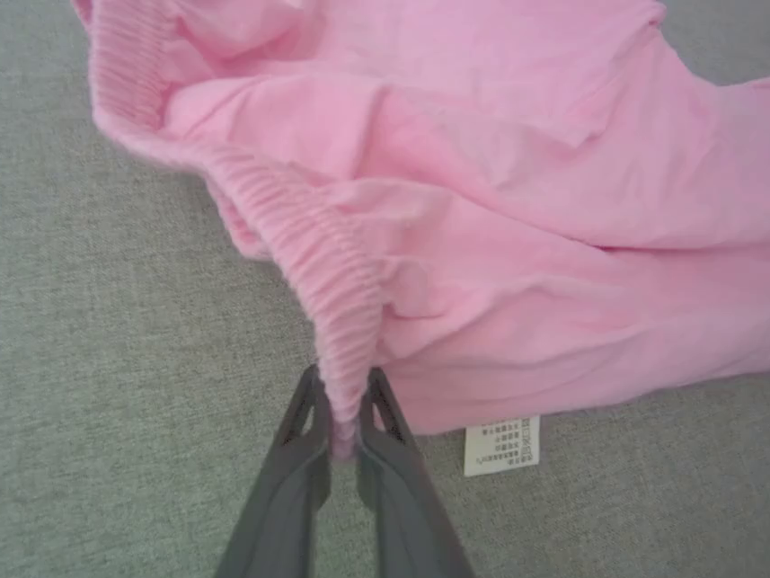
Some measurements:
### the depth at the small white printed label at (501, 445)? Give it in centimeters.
14.2 cm.

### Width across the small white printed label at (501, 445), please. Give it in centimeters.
1.5 cm.

